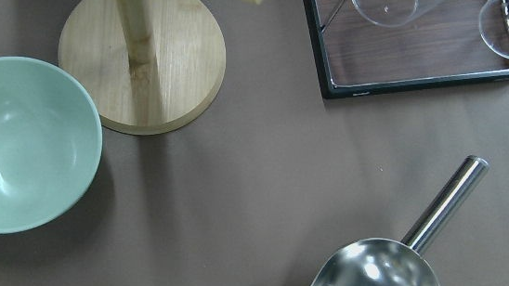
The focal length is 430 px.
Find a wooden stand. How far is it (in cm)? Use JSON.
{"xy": [142, 44], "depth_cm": 34.8}
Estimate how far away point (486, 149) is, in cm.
40.3
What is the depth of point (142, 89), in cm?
37.7
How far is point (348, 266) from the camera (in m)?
0.34
